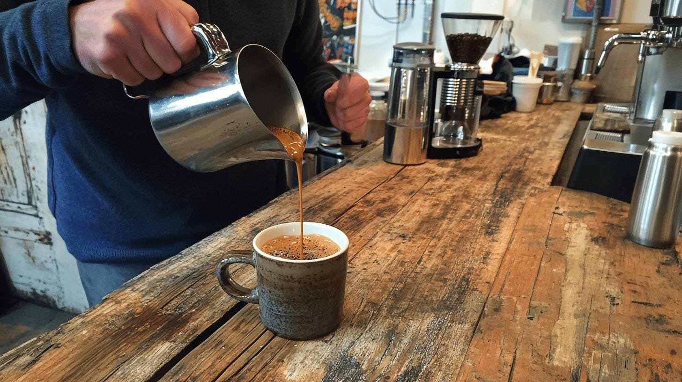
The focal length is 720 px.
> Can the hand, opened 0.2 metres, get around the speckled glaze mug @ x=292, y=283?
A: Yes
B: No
A
